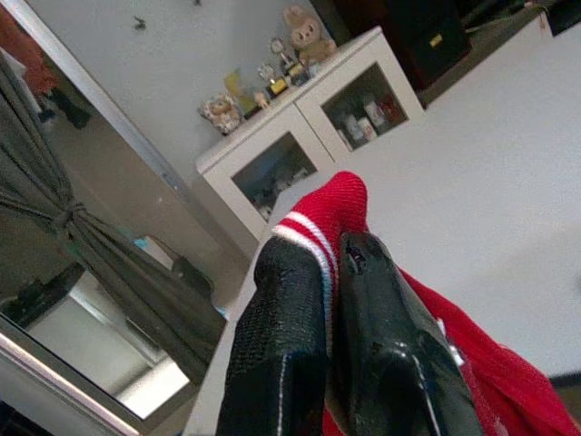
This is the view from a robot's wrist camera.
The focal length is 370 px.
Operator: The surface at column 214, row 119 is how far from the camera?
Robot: Around 1466 mm.
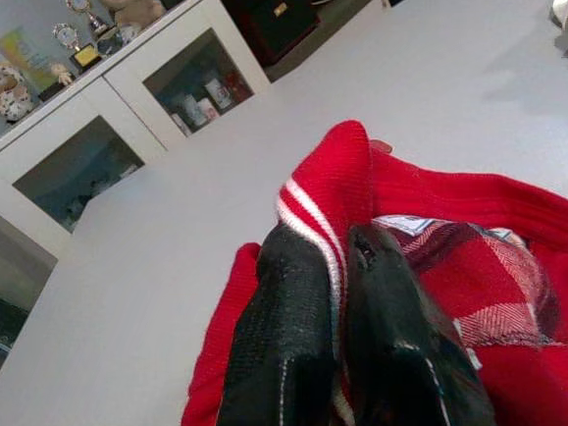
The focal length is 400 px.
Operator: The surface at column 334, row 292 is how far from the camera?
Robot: Around 70 mm.
